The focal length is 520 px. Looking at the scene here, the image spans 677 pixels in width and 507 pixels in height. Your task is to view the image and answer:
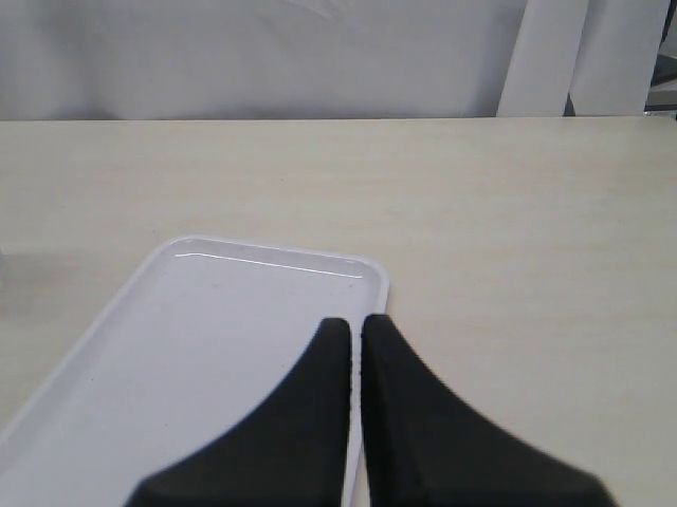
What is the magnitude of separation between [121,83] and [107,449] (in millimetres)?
504

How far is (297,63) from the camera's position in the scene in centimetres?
67.6

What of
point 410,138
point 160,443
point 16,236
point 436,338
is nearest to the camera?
point 160,443

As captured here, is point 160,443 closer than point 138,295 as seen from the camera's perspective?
Yes

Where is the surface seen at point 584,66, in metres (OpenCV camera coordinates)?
(0.326, -0.220, 0.694)

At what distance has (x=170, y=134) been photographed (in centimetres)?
64.9

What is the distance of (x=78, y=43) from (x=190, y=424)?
0.517 m

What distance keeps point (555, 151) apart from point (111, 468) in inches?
22.62

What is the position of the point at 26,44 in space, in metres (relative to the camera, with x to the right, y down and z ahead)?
(-0.368, -0.223, 0.624)

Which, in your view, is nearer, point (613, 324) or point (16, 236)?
point (613, 324)

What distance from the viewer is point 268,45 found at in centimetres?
65.9

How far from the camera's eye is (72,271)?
0.425 meters

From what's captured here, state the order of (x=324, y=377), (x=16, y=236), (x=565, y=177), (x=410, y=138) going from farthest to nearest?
(x=410, y=138) → (x=565, y=177) → (x=16, y=236) → (x=324, y=377)

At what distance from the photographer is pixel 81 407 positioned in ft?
1.052

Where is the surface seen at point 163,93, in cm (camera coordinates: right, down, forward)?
(-22.5, -18.0, 68.0)

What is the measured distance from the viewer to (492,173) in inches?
23.18

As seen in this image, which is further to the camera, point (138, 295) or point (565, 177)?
point (565, 177)

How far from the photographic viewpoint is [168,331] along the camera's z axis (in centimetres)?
37.4

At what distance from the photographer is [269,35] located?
65.1 cm

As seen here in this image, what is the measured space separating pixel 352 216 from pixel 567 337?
0.714ft

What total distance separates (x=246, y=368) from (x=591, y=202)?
39.6cm

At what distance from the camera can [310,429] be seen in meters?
0.070

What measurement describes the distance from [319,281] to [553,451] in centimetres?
20.3
